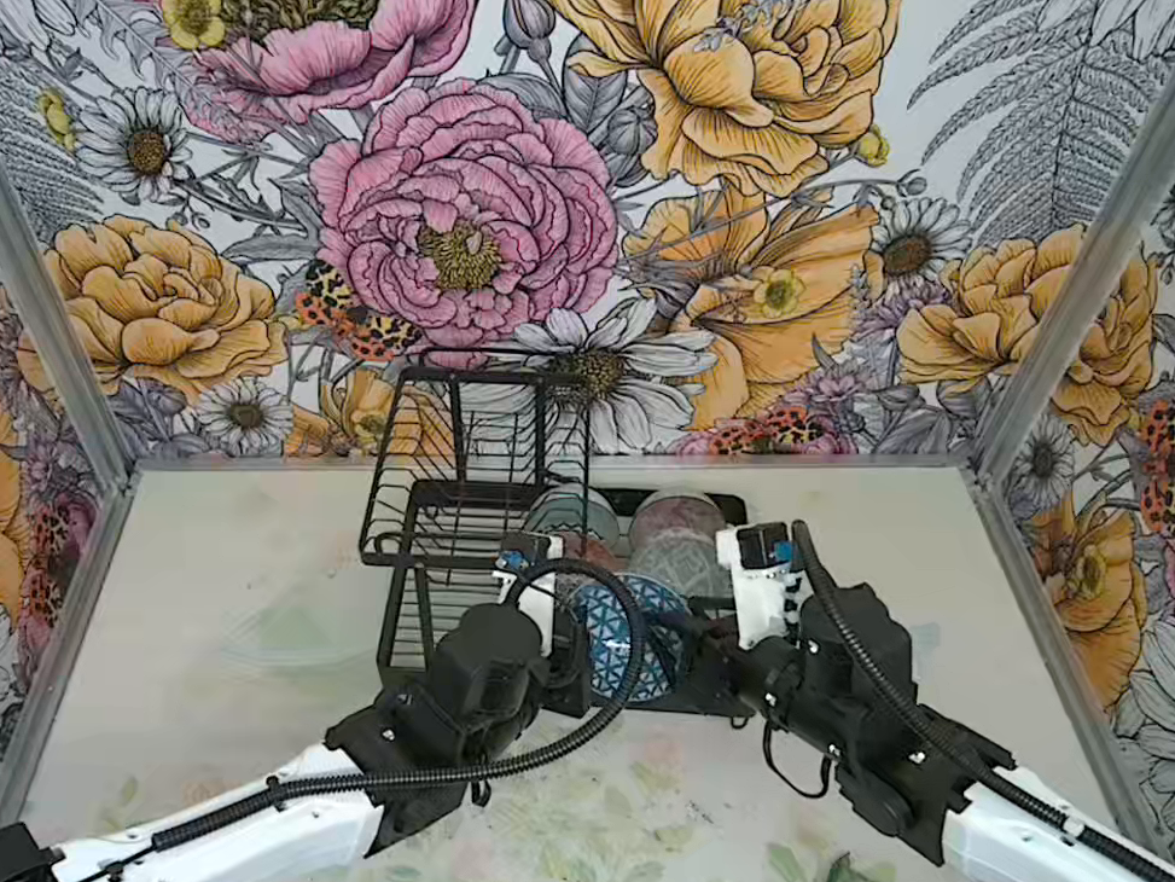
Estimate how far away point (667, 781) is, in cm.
95.3
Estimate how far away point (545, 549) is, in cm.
69.6
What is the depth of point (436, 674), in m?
0.59
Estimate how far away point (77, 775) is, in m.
0.95
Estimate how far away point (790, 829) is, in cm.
92.2
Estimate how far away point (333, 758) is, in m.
0.57
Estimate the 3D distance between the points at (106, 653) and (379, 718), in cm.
57.9
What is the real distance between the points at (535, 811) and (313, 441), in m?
0.61
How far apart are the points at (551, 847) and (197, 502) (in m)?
0.65
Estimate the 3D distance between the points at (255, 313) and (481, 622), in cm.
66.5
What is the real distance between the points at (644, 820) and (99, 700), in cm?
60.2
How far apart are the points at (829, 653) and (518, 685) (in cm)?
20.3
